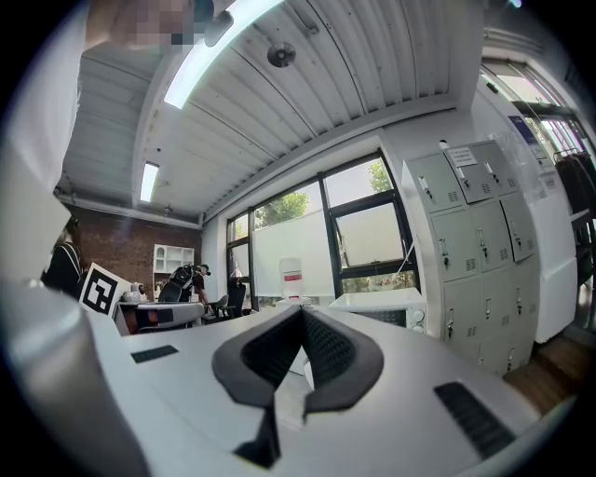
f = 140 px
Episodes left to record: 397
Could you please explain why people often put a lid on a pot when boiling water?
A lid traps heat and steam, so the water boils faster and uses less energy.
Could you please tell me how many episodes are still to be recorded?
397 episodes
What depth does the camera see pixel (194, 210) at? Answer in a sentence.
The depth is 3.14 meters.
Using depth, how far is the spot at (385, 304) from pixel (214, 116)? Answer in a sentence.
I get 2.28 meters.
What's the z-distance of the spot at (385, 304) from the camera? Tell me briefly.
0.49 meters or so.
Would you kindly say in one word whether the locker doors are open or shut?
Shut
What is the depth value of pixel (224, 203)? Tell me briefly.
Depth: 2.82 meters.
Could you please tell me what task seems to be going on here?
A gripper seems to be being moved around a room, with nothing clearly in its grasp.
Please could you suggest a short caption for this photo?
Gripper's view of a bright office
